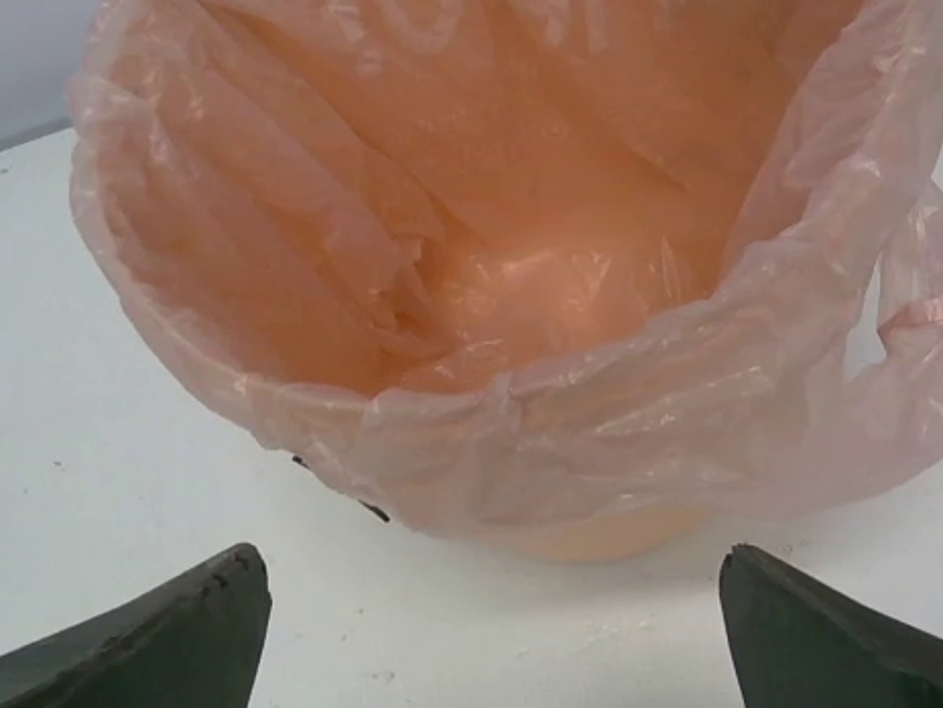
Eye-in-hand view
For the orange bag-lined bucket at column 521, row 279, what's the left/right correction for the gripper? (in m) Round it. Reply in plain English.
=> Measured sideways from the fingers, the position of the orange bag-lined bucket at column 521, row 279 is 0.01m right.
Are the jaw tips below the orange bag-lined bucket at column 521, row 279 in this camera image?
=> Yes.
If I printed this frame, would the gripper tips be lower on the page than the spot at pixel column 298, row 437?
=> Yes.
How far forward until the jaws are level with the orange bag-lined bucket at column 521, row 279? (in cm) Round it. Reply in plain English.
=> In the gripper's forward direction, the gap from the tips to the orange bag-lined bucket at column 521, row 279 measures 29cm.
